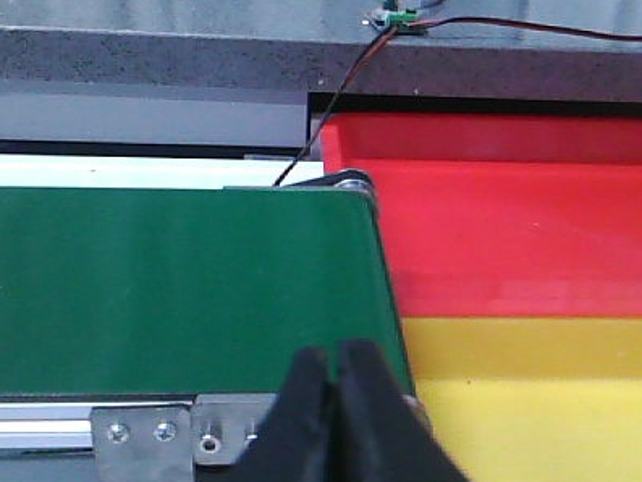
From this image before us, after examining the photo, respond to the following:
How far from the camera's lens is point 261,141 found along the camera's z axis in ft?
1.97

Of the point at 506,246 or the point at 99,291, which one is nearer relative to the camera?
the point at 99,291

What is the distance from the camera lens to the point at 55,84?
565 mm

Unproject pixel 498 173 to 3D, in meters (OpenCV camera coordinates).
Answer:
(0.132, -0.050, 0.584)

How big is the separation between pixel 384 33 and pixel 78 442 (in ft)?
1.21

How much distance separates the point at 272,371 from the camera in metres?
0.28

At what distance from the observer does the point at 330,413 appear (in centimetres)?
9.3

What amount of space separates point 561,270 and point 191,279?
0.795 feet

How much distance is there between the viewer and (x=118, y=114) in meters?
0.58

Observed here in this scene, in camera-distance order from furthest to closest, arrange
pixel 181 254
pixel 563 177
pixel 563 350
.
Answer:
1. pixel 563 177
2. pixel 563 350
3. pixel 181 254

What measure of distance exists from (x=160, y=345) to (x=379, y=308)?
0.09 m

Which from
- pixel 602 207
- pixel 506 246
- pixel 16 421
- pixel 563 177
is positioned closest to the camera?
pixel 16 421

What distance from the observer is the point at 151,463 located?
0.28m

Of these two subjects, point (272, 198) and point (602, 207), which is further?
point (602, 207)

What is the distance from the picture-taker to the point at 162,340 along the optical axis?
297 millimetres

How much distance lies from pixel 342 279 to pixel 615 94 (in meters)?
0.33

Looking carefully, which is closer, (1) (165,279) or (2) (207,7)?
(1) (165,279)

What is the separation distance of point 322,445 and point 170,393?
19.7 centimetres

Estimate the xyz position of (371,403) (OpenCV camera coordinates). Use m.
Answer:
(0.006, 0.019, 0.094)

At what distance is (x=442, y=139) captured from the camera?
0.59 meters

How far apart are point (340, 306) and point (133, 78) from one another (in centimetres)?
30.8

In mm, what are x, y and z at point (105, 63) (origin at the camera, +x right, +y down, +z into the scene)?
(-150, -123, 549)

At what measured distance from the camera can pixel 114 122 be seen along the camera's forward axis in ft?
1.93
